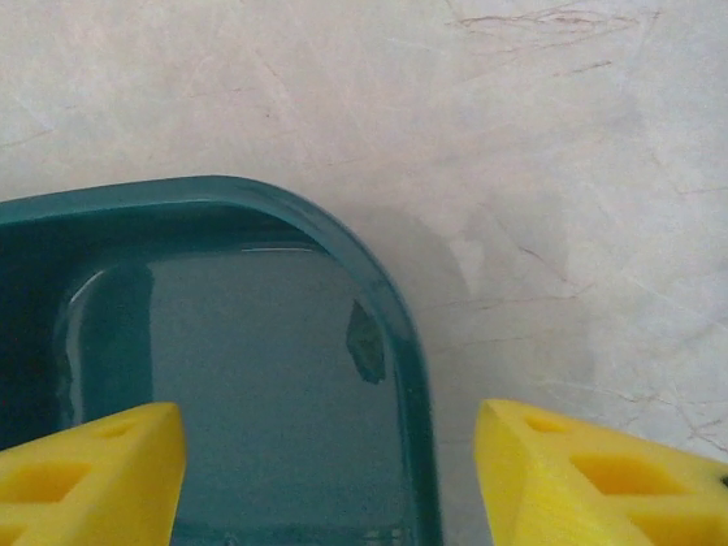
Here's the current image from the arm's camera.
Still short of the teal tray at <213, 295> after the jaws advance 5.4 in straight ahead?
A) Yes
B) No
B

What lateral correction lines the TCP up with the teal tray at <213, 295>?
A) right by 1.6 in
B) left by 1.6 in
B

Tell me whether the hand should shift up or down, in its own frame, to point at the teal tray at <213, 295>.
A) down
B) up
A

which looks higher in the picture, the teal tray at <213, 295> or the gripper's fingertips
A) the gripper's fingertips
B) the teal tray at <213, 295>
B

